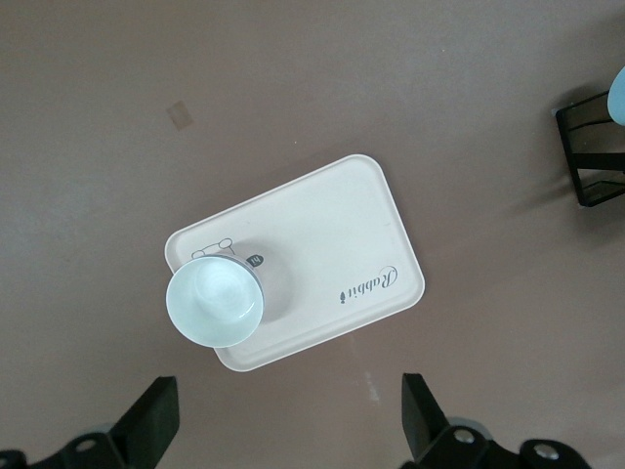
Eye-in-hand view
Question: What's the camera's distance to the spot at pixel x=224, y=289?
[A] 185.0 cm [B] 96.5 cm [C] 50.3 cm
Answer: [C]

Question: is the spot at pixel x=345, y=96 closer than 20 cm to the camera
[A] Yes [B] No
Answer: [B]

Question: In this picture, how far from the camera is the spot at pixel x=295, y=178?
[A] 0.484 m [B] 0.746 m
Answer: [A]

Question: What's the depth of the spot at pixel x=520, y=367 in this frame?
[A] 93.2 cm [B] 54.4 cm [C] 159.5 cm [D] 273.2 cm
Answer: [B]

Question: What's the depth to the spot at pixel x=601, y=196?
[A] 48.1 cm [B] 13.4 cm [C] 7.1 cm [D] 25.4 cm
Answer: [A]

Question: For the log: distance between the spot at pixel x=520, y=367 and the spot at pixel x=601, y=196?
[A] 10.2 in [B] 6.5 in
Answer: [A]

